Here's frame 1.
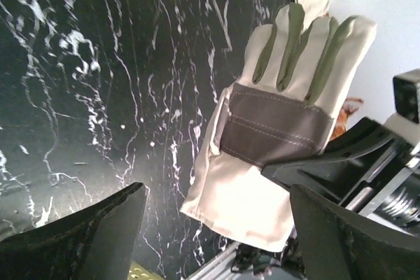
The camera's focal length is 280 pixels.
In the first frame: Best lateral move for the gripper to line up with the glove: right.
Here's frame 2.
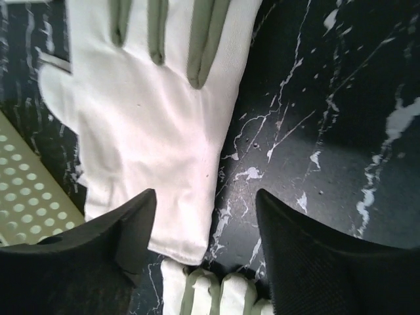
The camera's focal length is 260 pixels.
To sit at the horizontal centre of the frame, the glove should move right.
